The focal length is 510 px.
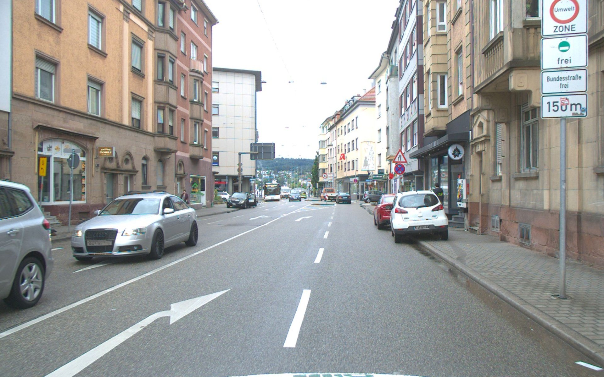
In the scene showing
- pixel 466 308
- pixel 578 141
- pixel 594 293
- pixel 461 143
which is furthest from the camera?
pixel 461 143

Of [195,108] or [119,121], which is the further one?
[195,108]

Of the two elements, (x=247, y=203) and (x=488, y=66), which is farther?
(x=247, y=203)

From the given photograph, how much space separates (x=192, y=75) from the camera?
40283 millimetres

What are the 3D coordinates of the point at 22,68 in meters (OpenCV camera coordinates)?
(-10.69, -4.22, 19.13)

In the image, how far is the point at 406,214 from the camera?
1557 cm

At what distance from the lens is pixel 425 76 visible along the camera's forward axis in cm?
2517

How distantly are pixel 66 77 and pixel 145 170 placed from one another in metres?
10.4

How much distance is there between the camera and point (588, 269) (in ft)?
31.3

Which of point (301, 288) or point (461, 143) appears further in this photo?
point (461, 143)

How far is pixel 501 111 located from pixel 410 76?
66.5 ft

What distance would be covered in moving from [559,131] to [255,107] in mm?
65016

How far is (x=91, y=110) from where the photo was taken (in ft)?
81.6

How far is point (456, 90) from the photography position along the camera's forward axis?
71.0ft

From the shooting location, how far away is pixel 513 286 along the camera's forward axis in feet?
26.5

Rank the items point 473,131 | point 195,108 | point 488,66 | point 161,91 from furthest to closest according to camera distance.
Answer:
point 195,108 > point 161,91 > point 473,131 > point 488,66

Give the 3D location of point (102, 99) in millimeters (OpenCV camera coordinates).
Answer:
(-10414, -4208, 25909)

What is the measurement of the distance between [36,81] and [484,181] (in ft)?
56.7

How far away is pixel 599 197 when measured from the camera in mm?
9790

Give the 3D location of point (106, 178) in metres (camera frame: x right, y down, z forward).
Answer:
(-10.20, -0.31, 25.79)

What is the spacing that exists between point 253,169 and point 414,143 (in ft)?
142

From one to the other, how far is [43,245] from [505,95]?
12036 millimetres

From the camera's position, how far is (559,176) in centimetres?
1102
